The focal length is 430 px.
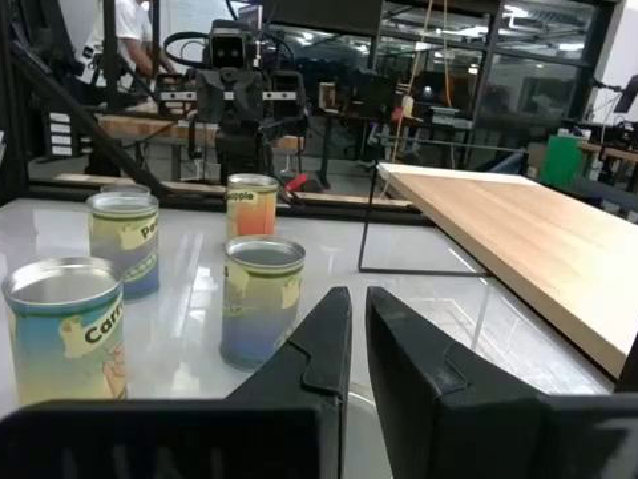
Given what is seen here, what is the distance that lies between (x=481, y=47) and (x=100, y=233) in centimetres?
462.6

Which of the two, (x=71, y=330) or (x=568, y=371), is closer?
(x=71, y=330)

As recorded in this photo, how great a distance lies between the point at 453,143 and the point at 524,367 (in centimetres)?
409.0

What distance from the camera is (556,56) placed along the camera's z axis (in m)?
4.349

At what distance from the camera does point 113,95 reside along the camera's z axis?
255.6 cm

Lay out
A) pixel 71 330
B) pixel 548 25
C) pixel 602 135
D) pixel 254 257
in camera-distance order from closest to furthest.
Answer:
1. pixel 71 330
2. pixel 254 257
3. pixel 602 135
4. pixel 548 25

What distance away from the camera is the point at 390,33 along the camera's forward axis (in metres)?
4.110

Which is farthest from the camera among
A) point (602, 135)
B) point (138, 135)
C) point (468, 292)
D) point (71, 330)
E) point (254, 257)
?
point (602, 135)

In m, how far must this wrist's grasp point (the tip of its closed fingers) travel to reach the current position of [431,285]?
0.528

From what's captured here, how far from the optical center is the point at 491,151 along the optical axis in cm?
446.1

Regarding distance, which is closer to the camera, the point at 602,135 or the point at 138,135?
the point at 138,135

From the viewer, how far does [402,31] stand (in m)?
4.116

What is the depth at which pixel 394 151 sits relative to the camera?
3918 mm

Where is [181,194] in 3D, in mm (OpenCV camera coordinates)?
(-264, -86, 834)

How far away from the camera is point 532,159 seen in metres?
4.388

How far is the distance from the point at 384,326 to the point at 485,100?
4847 mm

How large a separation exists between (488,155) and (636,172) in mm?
1449

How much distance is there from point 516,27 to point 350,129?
1989 millimetres

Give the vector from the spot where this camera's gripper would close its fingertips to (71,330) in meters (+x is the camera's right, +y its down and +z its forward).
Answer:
(-0.166, 0.038, 0.160)

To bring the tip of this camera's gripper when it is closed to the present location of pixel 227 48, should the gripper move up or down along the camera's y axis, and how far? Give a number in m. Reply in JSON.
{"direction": "up", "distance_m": 0.262}

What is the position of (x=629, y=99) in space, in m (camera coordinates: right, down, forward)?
(2.686, -1.214, 3.653)

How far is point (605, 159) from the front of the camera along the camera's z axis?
132.69 inches

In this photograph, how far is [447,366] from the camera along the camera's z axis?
2.63 inches

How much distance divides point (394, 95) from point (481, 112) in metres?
1.119

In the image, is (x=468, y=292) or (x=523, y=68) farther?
(x=523, y=68)

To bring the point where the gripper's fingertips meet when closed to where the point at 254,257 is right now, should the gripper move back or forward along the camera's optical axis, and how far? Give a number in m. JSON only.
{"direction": "forward", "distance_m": 0.268}

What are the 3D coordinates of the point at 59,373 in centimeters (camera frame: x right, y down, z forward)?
(-16.8, 8.6, 28.0)
